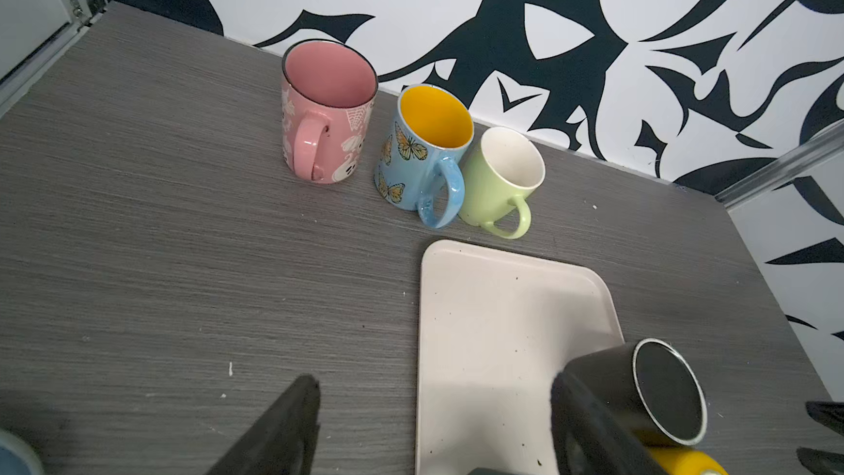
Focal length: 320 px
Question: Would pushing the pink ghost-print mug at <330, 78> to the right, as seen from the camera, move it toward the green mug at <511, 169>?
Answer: yes

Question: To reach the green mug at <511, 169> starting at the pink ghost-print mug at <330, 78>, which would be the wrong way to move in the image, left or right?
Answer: left

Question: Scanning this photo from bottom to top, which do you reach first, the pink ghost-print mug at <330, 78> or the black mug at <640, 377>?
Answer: the black mug

